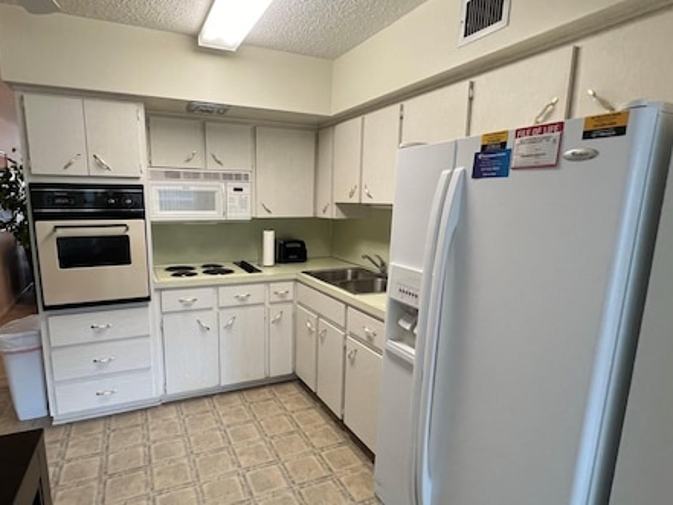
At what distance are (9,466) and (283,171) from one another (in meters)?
2.72

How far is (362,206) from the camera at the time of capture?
326 cm

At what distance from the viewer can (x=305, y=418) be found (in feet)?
8.95

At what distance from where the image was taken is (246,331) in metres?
2.97

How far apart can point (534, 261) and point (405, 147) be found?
744mm

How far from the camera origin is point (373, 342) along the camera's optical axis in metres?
2.21

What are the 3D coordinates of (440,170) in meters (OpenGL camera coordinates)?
(0.36, 0.29, -1.51)

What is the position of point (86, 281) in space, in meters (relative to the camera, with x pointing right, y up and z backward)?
(-1.57, -0.18, -2.40)

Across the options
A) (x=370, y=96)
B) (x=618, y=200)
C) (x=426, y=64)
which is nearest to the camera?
(x=618, y=200)

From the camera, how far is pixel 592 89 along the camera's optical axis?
1.58 meters

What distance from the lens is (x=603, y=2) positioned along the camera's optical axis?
4.79ft

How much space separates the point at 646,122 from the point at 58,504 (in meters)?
2.68

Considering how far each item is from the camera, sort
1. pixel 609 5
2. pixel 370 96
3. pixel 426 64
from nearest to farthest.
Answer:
pixel 609 5 < pixel 426 64 < pixel 370 96

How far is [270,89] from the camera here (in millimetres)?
2797

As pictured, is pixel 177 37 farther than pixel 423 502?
Yes

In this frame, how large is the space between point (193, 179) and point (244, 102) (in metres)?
0.69

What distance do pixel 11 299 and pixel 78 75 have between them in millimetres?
4404

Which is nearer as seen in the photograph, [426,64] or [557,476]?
[557,476]

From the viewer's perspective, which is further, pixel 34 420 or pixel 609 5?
pixel 34 420

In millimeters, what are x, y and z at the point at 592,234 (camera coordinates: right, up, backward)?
(614, 40, -1051)

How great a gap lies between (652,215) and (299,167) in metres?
2.65

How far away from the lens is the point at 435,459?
147 centimetres

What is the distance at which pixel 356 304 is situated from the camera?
231 cm
